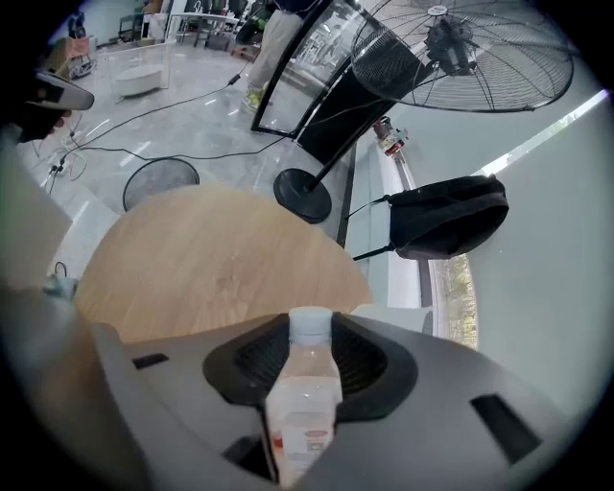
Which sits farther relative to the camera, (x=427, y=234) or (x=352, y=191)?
(x=352, y=191)

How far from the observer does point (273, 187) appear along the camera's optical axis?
0.82 m

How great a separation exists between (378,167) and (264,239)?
39.21 inches

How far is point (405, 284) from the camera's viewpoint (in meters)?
0.51

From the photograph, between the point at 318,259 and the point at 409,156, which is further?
the point at 409,156

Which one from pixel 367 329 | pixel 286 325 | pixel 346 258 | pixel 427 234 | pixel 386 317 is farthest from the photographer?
pixel 427 234

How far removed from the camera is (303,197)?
0.87 metres

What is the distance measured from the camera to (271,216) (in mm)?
229

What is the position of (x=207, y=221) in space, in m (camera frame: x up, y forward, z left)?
(0.032, 0.173, 0.139)

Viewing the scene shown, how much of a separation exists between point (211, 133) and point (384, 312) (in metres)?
1.23

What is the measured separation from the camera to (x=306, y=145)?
107.9 centimetres

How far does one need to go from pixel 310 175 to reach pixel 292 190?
0.23 metres

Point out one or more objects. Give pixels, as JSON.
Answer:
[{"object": "clear plastic bottle", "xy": [305, 393]}]

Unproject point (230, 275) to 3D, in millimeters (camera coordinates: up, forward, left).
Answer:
(-39, 169, 100)

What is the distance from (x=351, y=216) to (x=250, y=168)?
2.266 ft

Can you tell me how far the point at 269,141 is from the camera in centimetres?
93.8

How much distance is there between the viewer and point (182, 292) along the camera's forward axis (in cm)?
13.3

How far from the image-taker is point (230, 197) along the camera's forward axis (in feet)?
0.66
